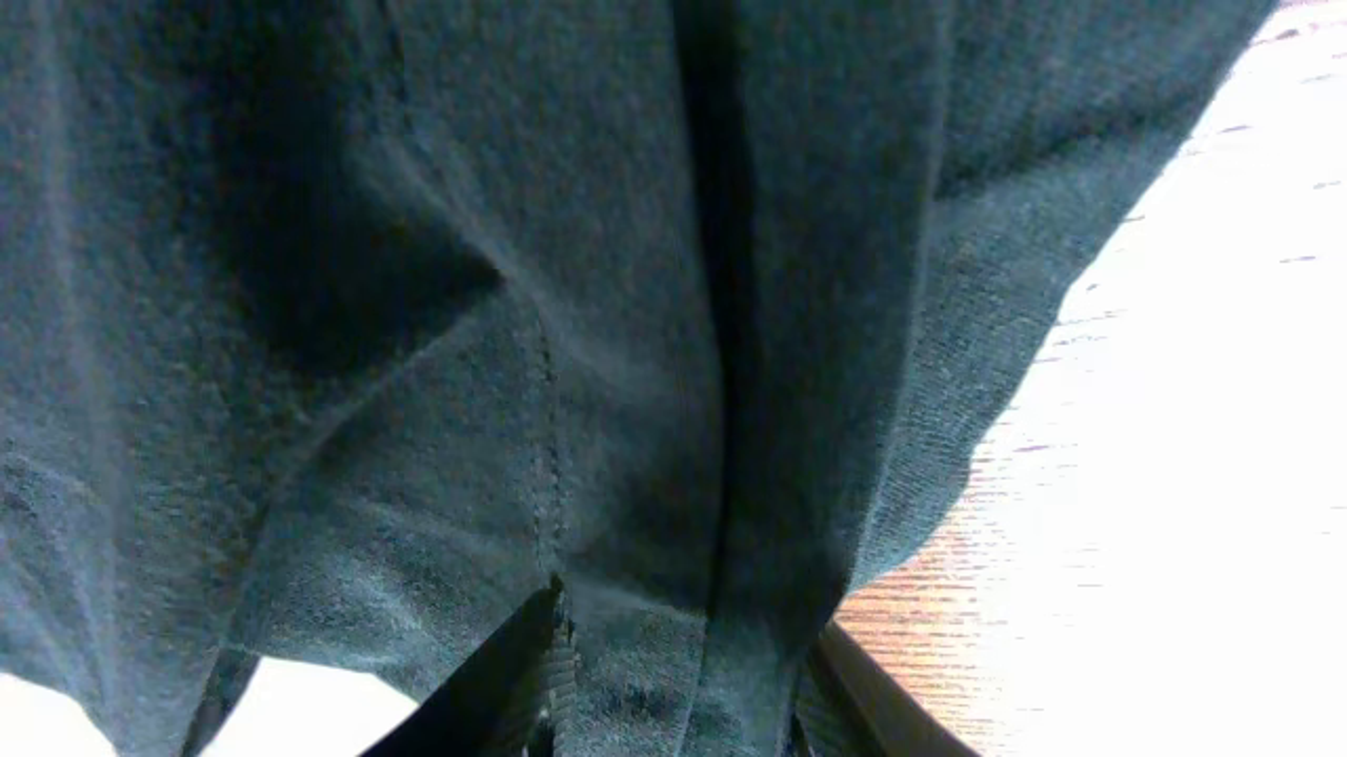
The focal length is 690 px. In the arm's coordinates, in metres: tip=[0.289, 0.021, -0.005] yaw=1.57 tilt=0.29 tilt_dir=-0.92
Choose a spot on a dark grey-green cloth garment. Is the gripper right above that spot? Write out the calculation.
Dark grey-green cloth garment: at (516, 293)
Spot straight below the gripper: (666, 626)
Error right in the picture ≈ -0.013 m
Error up in the picture ≈ 0.053 m
Picture right, in the arm's axes = (cos(yaw), sin(yaw)) = (cos(1.57), sin(1.57)) = (0.001, 1.000)
Picture up, in the arm's axes = (-sin(yaw), cos(yaw)) = (-1.000, 0.001)
Move = error right × picture right + error up × picture up = -0.013 × (0.001, 1.000) + 0.053 × (-1.000, 0.001) = (-0.053, -0.013) m
Goal = tip + move = (0.289, 0.021) + (-0.053, -0.013) = (0.236, 0.008) m
Distance to move = √((-0.053)² + (-0.013)²) = 0.055 m
Lined up (within 0.02 m)? 0.055 ≥ 0.02, so no
